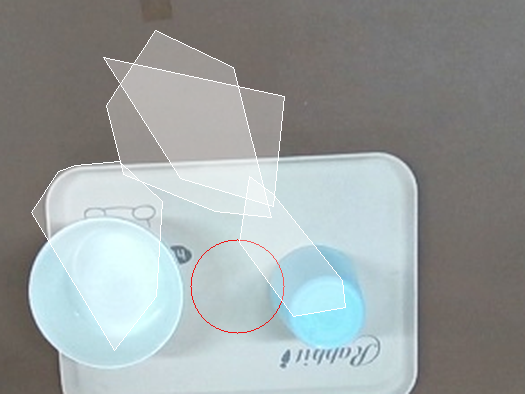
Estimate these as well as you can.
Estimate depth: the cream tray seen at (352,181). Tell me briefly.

Maybe 0.573 m.

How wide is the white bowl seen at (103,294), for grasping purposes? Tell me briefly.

Close to 0.120 m.

